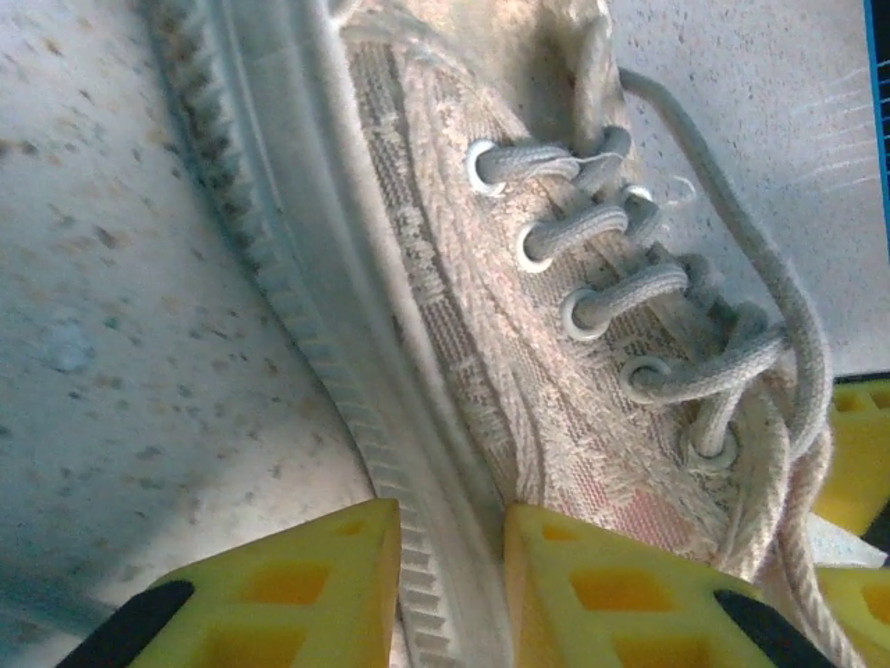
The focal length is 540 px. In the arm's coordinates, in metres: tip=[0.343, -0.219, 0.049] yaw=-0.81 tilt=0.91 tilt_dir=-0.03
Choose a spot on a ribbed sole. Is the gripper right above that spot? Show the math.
Ribbed sole: pixel (455, 626)
Spot straight below the gripper: (443, 529)
Offset right in the image ≈ 0.011 m
Offset up in the image ≈ -0.022 m
Image right, in the arm's axes = (cos(yaw), sin(yaw)) = (cos(-0.81), sin(-0.81)) = (0.689, -0.724)
Image up, in the arm's axes = (-sin(yaw), cos(yaw)) = (0.724, 0.689)
Move = offset right · image right + offset up · image up = 0.011 · (0.689, -0.724) + (-0.022) · (0.724, 0.689) = (-0.008, -0.023) m
New position = tip + move = (0.343, -0.219) + (-0.008, -0.023) = (0.335, -0.242) m
Length of the move = √((-0.008)² + (-0.023)²) = 0.024 m
Lined up (within 0.02 m)? 0.024 ≥ 0.02, so no
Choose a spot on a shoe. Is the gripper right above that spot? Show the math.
Shoe: pixel (422, 174)
Spot straight below the gripper: (443, 529)
Offset right in the image ≈ -0.017 m
Offset up in the image ≈ 0.056 m
Image right, in the arm's axes = (cos(yaw), sin(yaw)) = (cos(-0.81), sin(-0.81)) = (0.689, -0.724)
Image up, in the arm's axes = (-sin(yaw), cos(yaw)) = (0.724, 0.689)
Move = offset right · image right + offset up · image up = -0.017 · (0.689, -0.724) + 0.056 · (0.724, 0.689) = (0.029, 0.051) m
New position = tip + move = (0.343, -0.219) + (0.029, 0.051) = (0.372, -0.168) m
Length of the move = √(0.029² + 0.051²) = 0.059 m
Lined up (within 0.02 m)? 0.059 ≥ 0.02, so no
